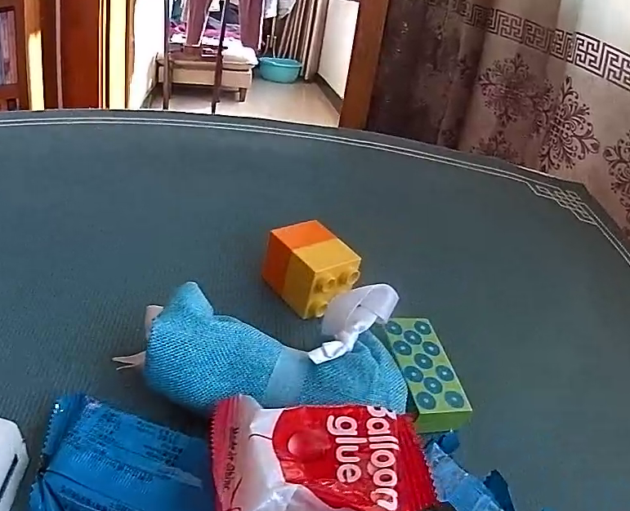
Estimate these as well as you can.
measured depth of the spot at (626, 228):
62.6 cm
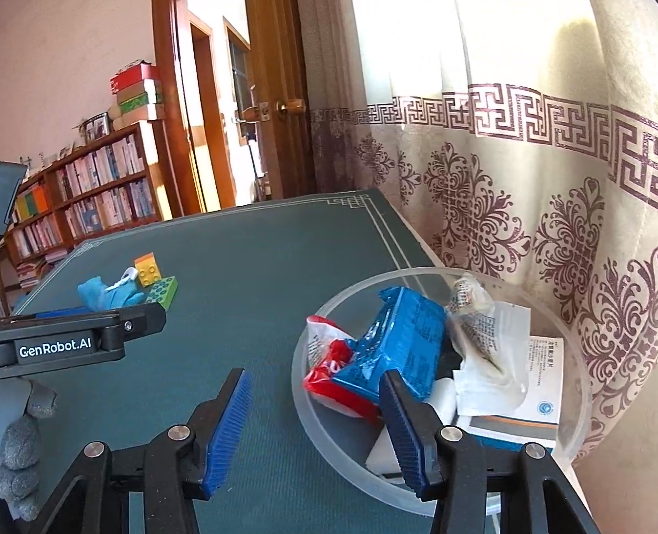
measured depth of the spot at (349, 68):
83.5 cm
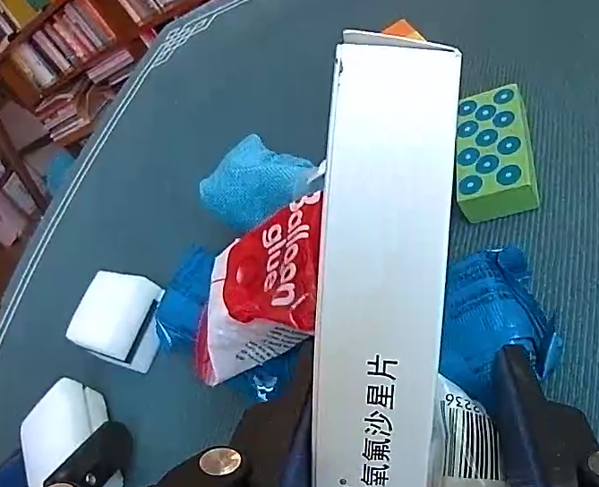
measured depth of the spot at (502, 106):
21.3 cm
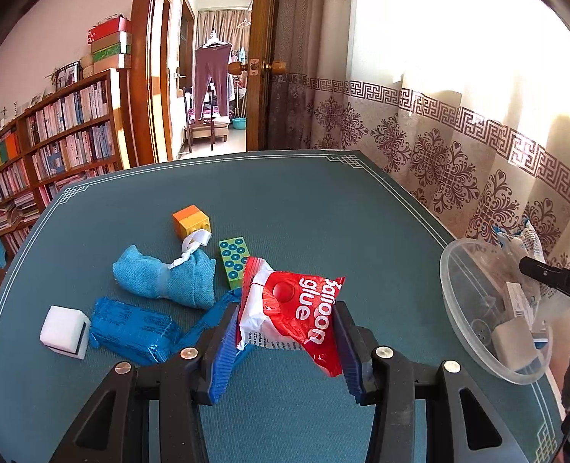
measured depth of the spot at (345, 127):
64.5 cm
